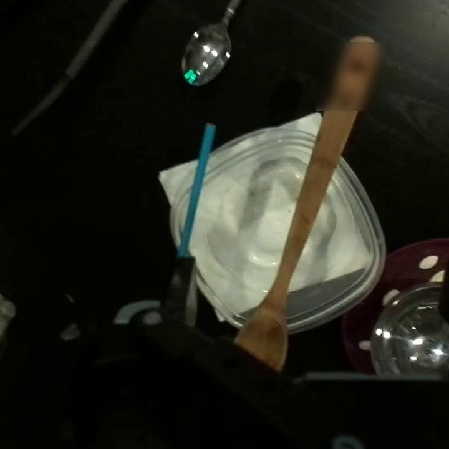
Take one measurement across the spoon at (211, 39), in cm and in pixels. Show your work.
Real span ≈ 3.5 cm
Edges: (196, 31), (231, 50)
Apparent span = sqrt((231 - 196)^2 + (50 - 31)^2) = 40 px
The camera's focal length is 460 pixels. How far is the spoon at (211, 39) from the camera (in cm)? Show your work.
Depth = focal length * real span / apparent span = 460 * 3.5 / 40 = 40.2 cm
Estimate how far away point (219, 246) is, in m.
0.469
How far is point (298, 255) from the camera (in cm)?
36.2
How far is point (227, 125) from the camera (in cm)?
43.4
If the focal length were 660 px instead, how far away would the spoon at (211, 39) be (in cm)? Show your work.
Depth = focal length * real span / apparent span = 660 * 3.5 / 40 = 57.8 cm
